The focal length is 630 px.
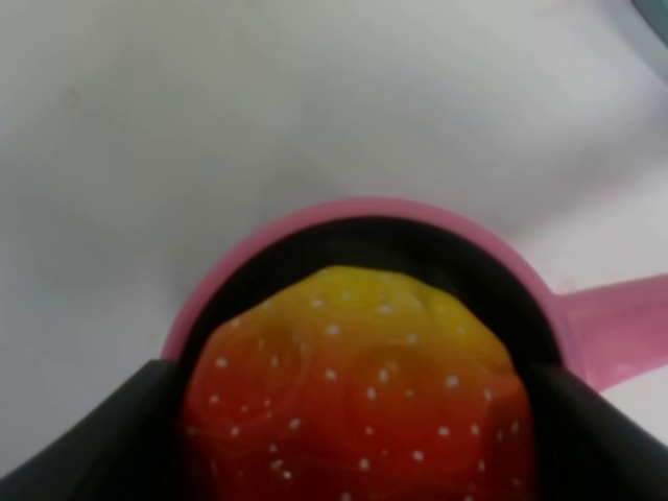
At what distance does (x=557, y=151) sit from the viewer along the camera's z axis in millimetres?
167

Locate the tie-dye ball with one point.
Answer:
[355,387]

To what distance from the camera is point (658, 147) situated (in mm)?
169

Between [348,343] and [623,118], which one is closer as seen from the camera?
[348,343]

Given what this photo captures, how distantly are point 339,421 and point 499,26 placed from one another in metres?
0.12

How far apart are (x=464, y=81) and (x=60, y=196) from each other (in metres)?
0.11

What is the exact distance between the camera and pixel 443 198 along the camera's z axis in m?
0.17

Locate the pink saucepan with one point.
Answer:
(262, 249)

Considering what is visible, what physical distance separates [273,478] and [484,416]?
31 millimetres

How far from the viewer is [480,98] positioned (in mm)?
166

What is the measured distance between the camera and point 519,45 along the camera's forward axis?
16.6cm

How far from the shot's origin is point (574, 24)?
6.56 inches

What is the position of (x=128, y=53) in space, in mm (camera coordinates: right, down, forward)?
(-51, -51, 160)

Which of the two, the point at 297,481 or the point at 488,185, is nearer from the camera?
the point at 297,481

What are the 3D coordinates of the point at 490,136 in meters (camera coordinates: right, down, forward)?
(0.042, -0.031, 0.166)

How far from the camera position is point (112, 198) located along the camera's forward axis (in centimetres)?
16.1

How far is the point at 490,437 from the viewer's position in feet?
0.29

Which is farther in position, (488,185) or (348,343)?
(488,185)
